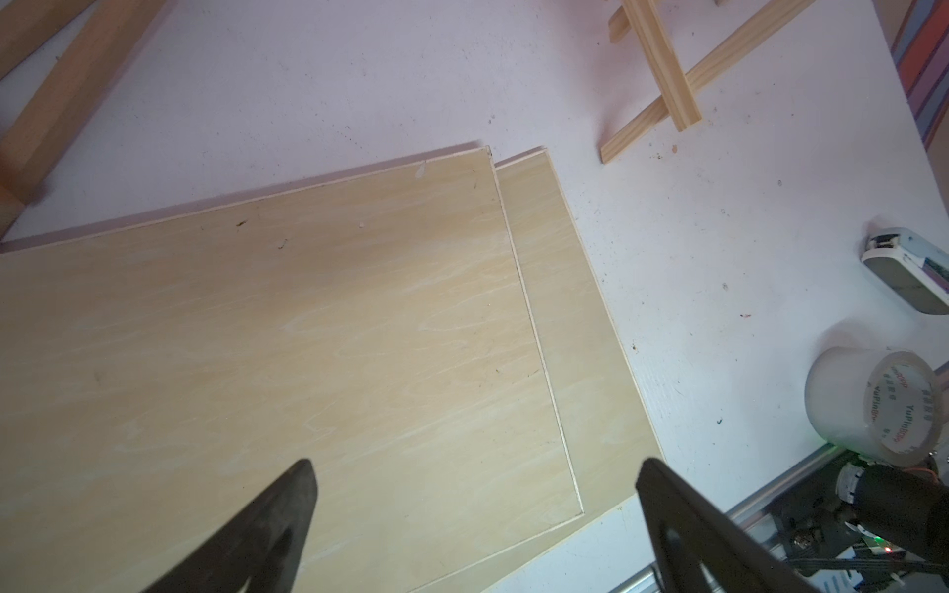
The separation between the fingertips and the large pale wooden board near (314,322) measures 20.8 cm.
